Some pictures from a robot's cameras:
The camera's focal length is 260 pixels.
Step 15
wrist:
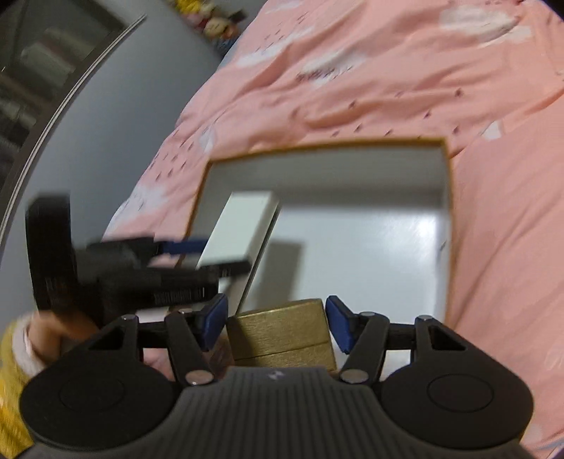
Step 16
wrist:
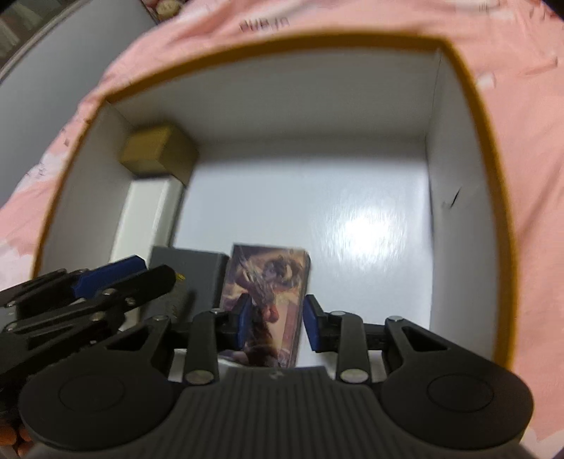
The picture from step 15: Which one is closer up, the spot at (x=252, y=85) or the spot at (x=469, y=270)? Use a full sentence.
Between the spot at (x=252, y=85) and the spot at (x=469, y=270), the one that comes first in depth is the spot at (x=469, y=270).
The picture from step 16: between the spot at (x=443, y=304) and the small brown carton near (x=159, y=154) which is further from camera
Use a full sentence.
Comparing the spot at (x=443, y=304) with the small brown carton near (x=159, y=154), the object at greater depth is the small brown carton near (x=159, y=154).
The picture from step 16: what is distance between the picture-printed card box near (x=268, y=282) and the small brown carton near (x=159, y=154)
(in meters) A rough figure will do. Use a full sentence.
The small brown carton near (x=159, y=154) lies at a distance from the picture-printed card box near (x=268, y=282) of about 0.15 meters.
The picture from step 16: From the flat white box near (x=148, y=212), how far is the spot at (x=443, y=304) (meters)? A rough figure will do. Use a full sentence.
From the flat white box near (x=148, y=212) to the spot at (x=443, y=304) it is 0.25 meters.
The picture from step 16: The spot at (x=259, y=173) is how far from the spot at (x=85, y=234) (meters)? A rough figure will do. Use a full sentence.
The actual distance between the spot at (x=85, y=234) and the spot at (x=259, y=173) is close to 0.18 meters.
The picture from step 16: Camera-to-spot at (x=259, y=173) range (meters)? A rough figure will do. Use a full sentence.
The spot at (x=259, y=173) is at a depth of 0.24 meters.
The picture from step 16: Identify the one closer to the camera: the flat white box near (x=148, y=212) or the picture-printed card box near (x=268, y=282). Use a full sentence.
Between the flat white box near (x=148, y=212) and the picture-printed card box near (x=268, y=282), the lens is nearest to the picture-printed card box.
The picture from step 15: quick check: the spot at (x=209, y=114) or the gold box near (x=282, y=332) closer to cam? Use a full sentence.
Of the spot at (x=209, y=114) and the gold box near (x=282, y=332), the camera is closer to the gold box near (x=282, y=332).
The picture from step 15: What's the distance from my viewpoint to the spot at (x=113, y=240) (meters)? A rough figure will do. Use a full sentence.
From the lens, the spot at (x=113, y=240) is about 0.23 meters away.
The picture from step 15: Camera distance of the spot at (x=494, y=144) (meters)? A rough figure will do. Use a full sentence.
The spot at (x=494, y=144) has a depth from the camera of 0.21 meters.
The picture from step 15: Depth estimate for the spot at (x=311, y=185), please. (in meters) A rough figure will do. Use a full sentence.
The scene depth at the spot at (x=311, y=185) is 0.38 meters.
